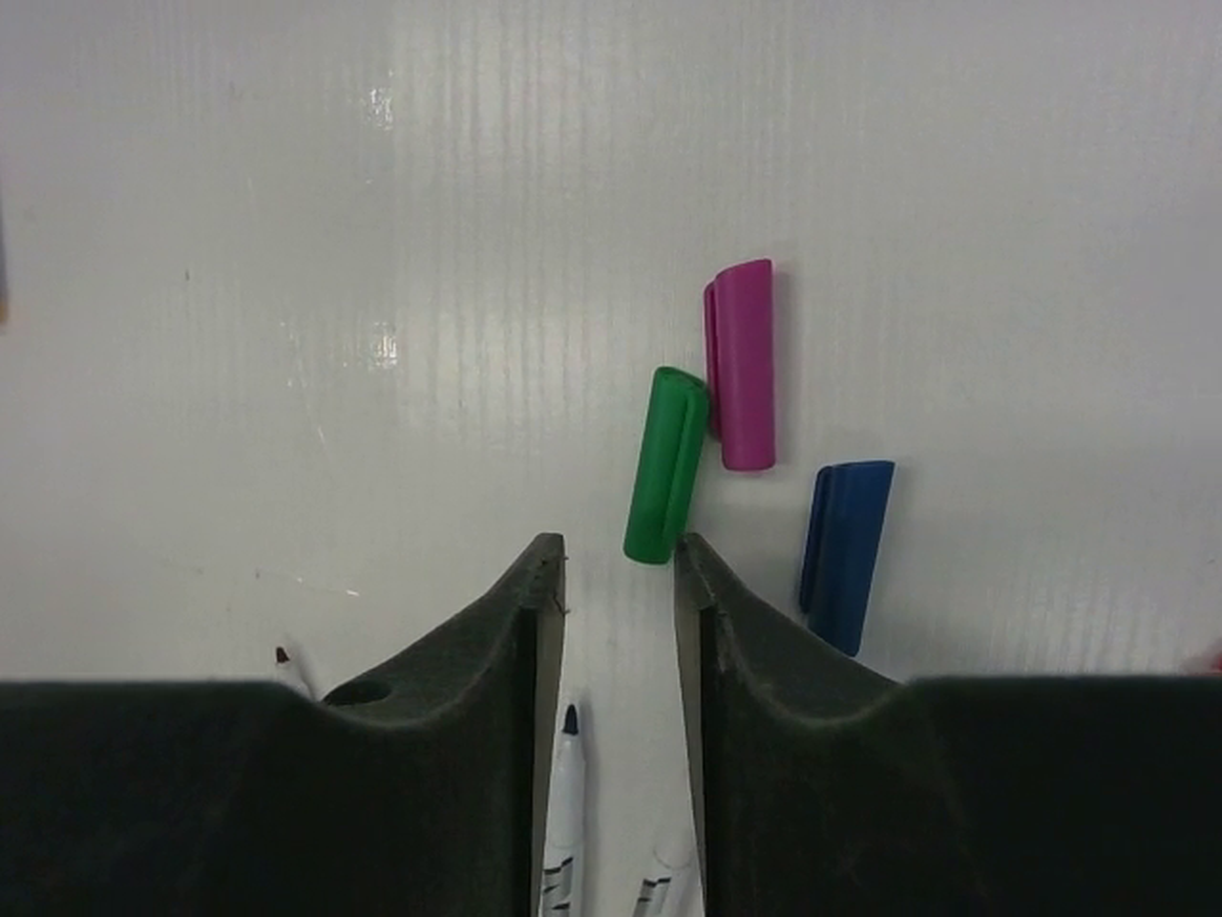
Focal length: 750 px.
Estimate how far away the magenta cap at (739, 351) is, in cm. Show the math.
True size: about 4.0 cm
Edges: (738, 266), (741, 471)
Apparent size = sqrt((741 - 738)^2 + (471 - 266)^2) = 205 px
Distance from the camera = focal length * true size / apparent size = 750 * 4.0 / 205 = 14.6 cm
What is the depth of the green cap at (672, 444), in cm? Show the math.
True size: about 4.1 cm
Edges: (651, 562), (685, 374)
Apparent size = sqrt((685 - 651)^2 + (562 - 374)^2) = 191 px
Distance from the camera = focal length * true size / apparent size = 750 * 4.1 / 191 = 16.1 cm
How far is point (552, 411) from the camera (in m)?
0.173
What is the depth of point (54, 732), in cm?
3.4
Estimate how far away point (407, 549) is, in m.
0.192
